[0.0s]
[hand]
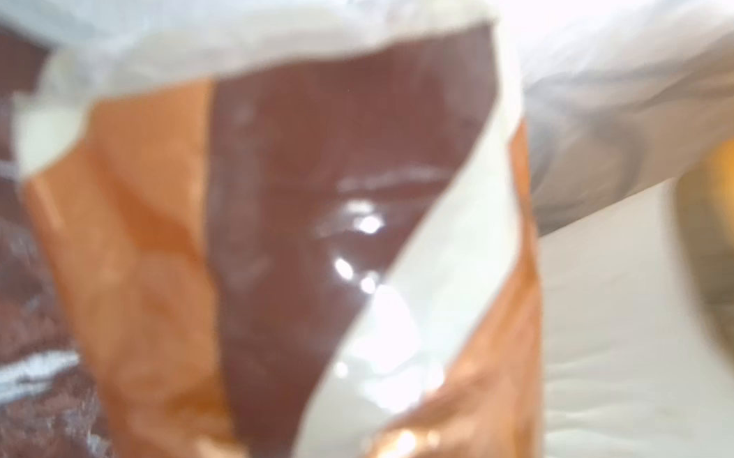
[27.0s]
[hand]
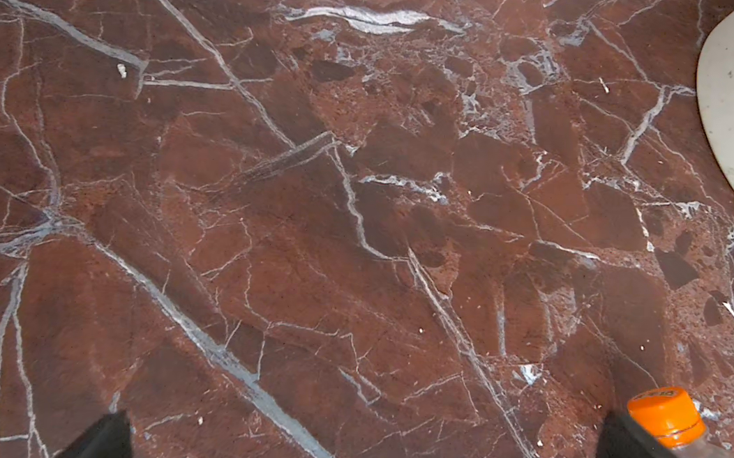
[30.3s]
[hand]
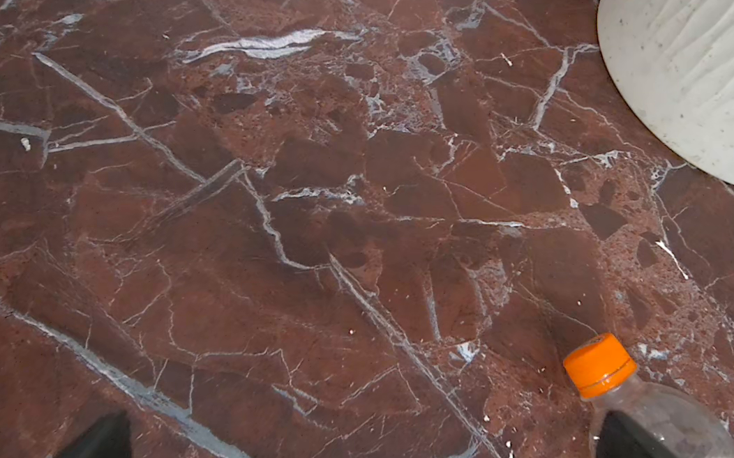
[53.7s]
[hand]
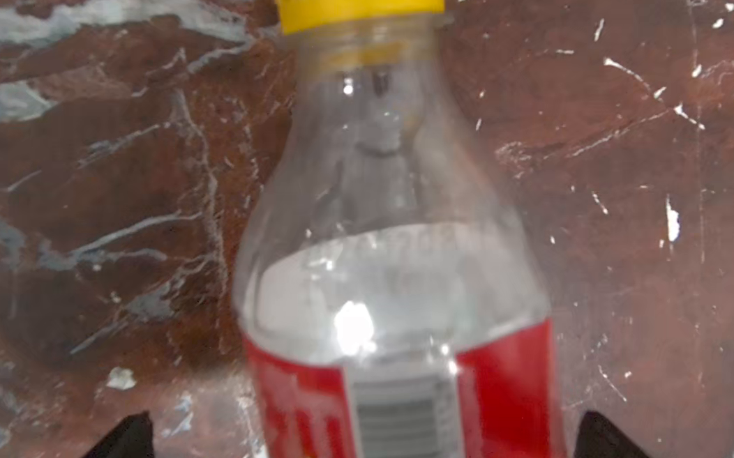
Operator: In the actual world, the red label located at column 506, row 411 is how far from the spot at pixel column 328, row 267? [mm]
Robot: 33
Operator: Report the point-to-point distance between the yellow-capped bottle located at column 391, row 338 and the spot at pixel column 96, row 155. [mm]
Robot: 81
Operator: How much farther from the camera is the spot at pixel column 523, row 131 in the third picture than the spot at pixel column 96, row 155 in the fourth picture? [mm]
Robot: 220
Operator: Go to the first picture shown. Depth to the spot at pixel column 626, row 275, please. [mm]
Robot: 227
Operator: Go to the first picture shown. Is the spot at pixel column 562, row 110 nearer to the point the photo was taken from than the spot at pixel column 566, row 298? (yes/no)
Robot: no
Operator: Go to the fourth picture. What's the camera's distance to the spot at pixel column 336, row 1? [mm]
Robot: 70
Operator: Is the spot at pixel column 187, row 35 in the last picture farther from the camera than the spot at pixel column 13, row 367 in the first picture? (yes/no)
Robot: no
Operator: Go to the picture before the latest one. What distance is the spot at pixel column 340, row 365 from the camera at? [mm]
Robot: 261
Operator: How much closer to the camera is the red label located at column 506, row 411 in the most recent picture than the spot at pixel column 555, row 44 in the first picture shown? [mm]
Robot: 207
